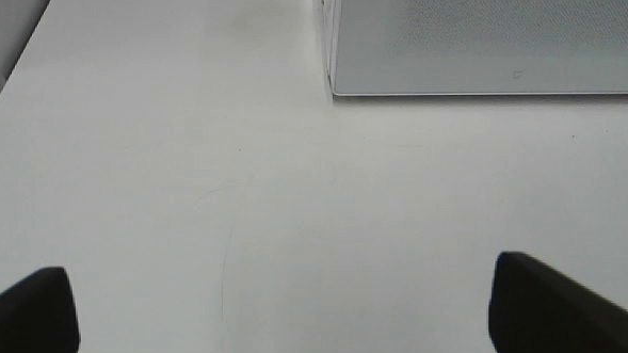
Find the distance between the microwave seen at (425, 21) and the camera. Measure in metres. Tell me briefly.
Roughly 0.472 meters.
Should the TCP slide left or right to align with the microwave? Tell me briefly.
Confirmed: right.
